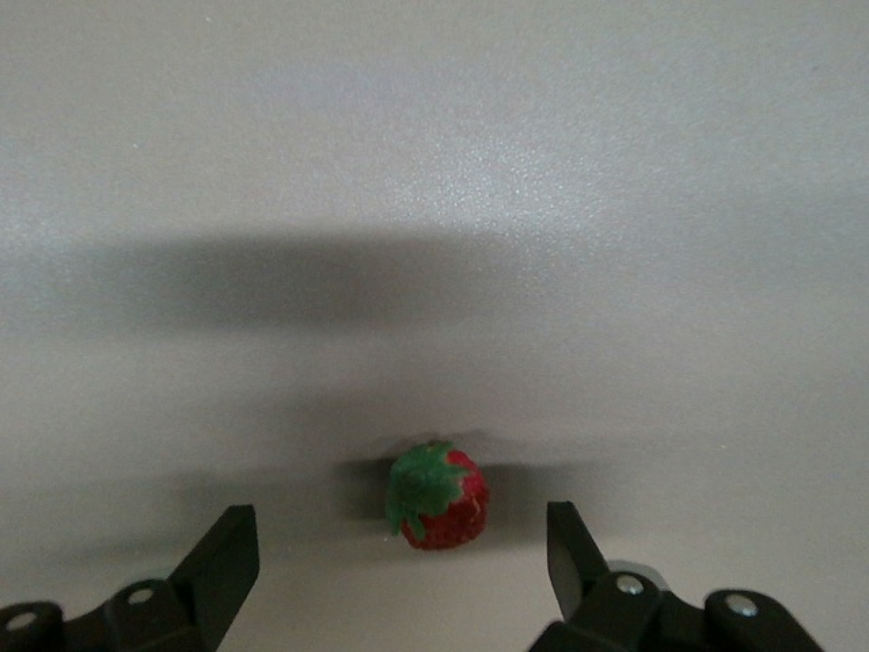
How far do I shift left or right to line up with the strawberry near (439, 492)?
right: 0.4 inches

